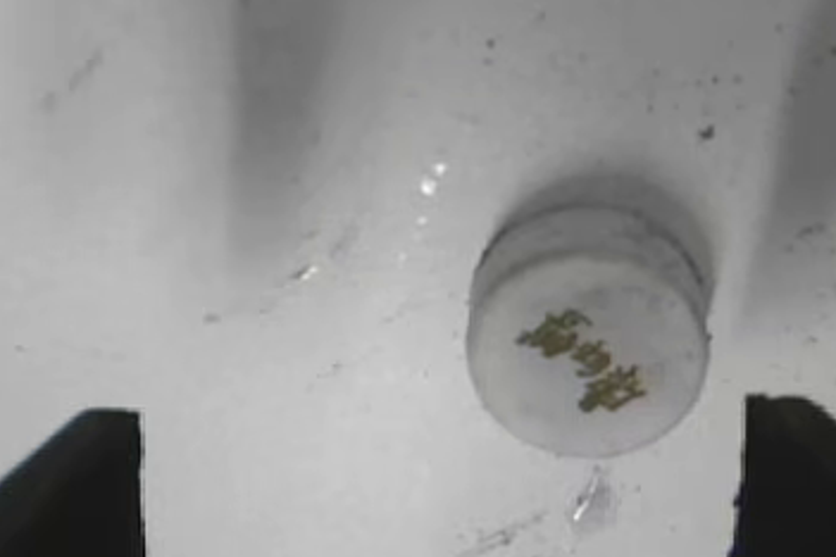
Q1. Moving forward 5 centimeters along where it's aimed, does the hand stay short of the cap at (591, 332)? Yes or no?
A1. no

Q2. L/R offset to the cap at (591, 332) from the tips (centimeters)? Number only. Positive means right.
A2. +1.8

